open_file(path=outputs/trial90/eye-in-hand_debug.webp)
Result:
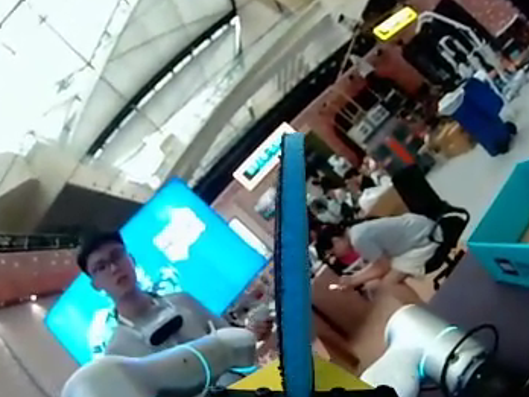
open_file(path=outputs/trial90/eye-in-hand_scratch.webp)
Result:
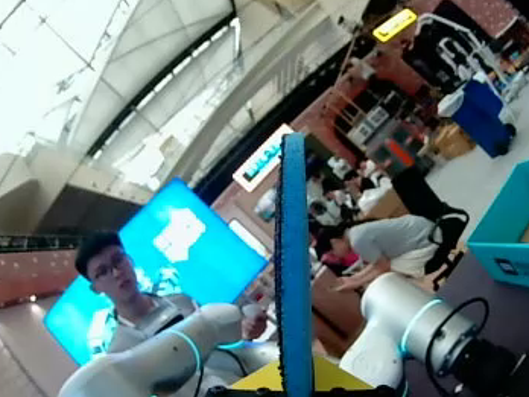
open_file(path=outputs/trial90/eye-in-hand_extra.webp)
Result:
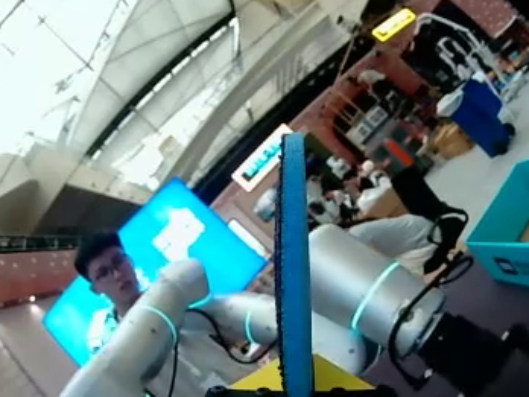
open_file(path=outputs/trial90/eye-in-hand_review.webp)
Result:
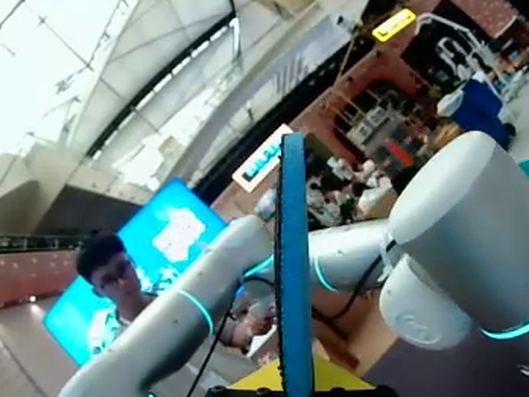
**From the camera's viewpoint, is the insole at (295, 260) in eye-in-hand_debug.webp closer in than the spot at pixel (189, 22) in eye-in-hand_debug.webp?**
yes

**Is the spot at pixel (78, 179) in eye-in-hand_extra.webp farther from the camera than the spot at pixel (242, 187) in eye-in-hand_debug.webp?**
no

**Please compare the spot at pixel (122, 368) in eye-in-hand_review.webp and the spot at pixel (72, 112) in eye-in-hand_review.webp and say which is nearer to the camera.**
the spot at pixel (122, 368) in eye-in-hand_review.webp

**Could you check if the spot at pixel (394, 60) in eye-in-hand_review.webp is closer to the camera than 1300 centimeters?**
yes

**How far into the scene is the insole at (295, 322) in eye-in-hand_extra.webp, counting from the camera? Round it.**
10 centimeters

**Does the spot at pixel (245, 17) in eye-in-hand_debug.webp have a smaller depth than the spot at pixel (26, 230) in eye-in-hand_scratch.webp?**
no

